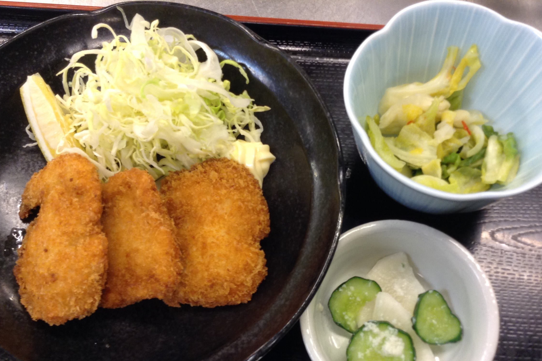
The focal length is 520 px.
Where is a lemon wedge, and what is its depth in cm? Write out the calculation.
Pixel: (45, 117)
Edges: (29, 76), (55, 156)
Span in pixels = √((55 - 29)² + (156 - 76)²) = 84 px
Real span ≈ 4.7 cm
Distance = focal length · real span / span in pixels = 520 · 4.7 / 84 = 29.1 cm
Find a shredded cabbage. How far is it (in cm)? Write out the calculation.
Pixel: (155, 103)
Edges: (56, 96), (267, 109)
Span in pixels = √((267 - 56)² + (109 - 96)²) = 211 px
Real span ≈ 11.8 cm
Distance = focal length · real span / span in pixels = 520 · 11.8 / 211 = 29.1 cm
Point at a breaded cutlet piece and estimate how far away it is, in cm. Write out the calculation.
Pixel: (63, 242)
Edges: (56, 324), (69, 154)
Span in pixels = √((69 - 56)² + (324 - 154)²) = 170 px
Real span ≈ 8.7 cm
Distance = focal length · real span / span in pixels = 520 · 8.7 / 170 = 26.6 cm
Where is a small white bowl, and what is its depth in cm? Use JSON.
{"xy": [433, 274], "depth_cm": 28.5}
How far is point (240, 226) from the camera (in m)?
0.285
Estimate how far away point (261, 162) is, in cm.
29.6
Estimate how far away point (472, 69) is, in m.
0.270
